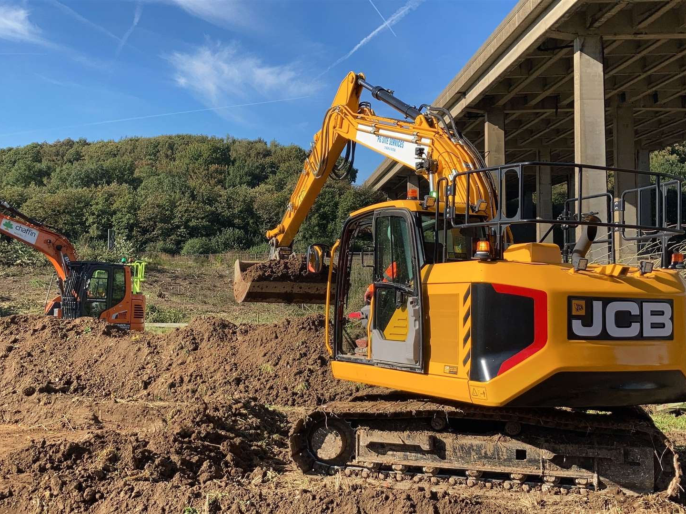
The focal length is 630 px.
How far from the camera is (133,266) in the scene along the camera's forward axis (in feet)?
72.5

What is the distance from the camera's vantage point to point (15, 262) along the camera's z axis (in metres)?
28.9

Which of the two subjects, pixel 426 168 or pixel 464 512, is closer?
pixel 464 512

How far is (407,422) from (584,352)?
65.4 inches

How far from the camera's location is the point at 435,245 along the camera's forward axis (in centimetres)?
506

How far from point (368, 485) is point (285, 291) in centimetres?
493

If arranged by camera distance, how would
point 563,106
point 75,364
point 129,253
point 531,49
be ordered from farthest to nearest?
point 129,253 → point 563,106 → point 531,49 → point 75,364

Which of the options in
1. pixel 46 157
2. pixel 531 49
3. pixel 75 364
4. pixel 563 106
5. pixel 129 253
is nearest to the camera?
pixel 75 364

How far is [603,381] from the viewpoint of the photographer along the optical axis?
4429mm

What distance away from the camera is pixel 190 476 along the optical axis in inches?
205

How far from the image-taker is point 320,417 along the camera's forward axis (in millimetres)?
5541

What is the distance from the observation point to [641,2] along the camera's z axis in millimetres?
12843

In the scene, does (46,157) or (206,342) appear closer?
(206,342)

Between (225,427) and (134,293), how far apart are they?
9.70m

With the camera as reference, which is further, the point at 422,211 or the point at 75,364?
the point at 75,364

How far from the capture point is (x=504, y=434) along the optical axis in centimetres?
521

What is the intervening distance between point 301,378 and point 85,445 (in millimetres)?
3947

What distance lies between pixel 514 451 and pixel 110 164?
185 feet

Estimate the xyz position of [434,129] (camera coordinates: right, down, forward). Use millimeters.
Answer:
(922, -1290, 6416)

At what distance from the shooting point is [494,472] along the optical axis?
5.24 m

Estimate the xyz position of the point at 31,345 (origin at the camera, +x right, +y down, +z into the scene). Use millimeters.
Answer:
(-5264, 1493, 10277)

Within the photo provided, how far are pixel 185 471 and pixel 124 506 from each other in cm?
82

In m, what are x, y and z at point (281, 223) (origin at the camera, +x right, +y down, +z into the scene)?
(-0.98, -0.54, 9.97)
